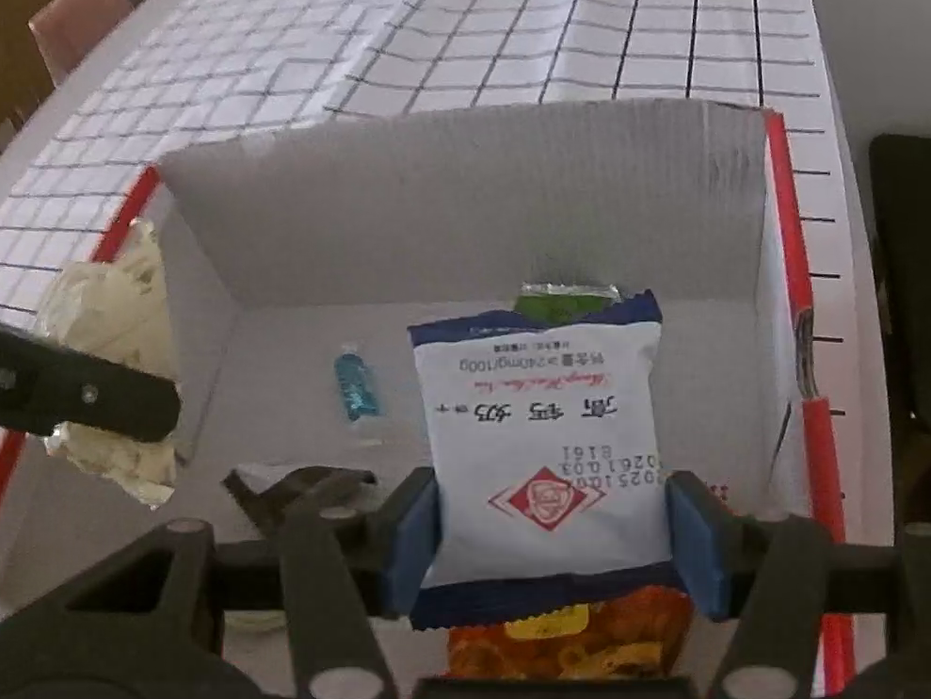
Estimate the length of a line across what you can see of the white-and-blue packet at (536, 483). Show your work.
Physical size ≈ 5.9 cm
Edge pixels: (530, 320), (542, 612)
Size in the image = √((542 - 530)² + (612 - 320)²) = 292 px
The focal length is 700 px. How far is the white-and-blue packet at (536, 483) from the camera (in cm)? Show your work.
Depth = focal length × physical size / size in the image = 700 × 5.9 / 292 = 14.1 cm
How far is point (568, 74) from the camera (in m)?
0.447
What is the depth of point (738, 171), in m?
0.260
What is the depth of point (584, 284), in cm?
32.1
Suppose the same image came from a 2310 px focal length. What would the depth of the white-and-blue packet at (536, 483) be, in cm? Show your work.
Depth = focal length × physical size / size in the image = 2310 × 5.9 / 292 = 46.7 cm
